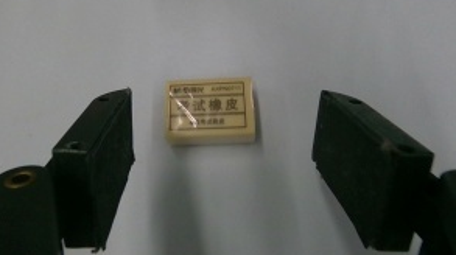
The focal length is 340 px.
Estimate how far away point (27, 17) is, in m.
0.164
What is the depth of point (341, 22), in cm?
14.5
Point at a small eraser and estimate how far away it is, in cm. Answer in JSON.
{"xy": [210, 112], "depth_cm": 12.2}
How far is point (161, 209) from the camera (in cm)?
12.3
